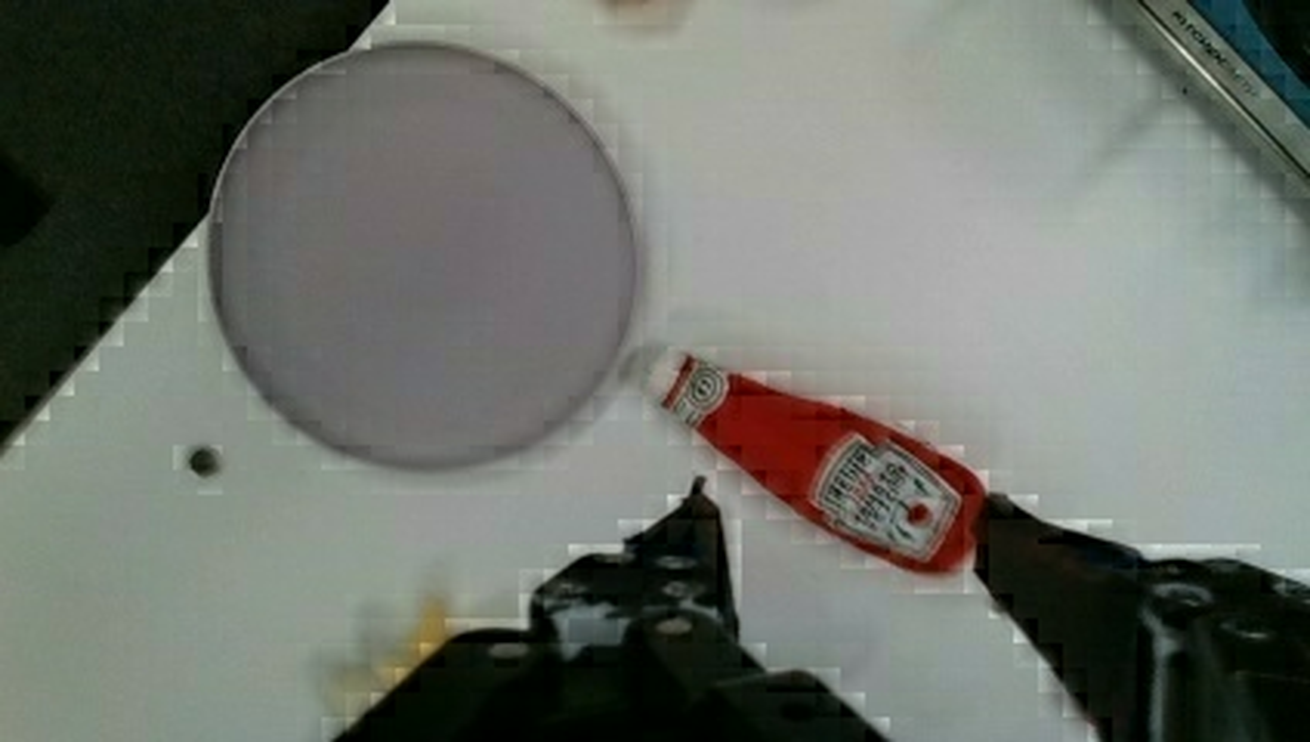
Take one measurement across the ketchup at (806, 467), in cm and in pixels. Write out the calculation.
Physical size ≈ 6.2 cm
Edge pixels: (789, 506), (835, 405)
Size in pixels = √((835 - 789)² + (506 - 405)²) = 111 px
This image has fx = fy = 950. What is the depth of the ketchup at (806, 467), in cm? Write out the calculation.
Depth = focal length × physical size / size in pixels = 950 × 6.2 / 111 = 53.1 cm
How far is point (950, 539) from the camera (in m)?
0.514
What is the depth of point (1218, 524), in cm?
56.6
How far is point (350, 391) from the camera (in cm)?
54.5
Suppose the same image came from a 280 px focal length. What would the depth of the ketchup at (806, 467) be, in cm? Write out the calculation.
Depth = focal length × physical size / size in pixels = 280 × 6.2 / 111 = 15.6 cm
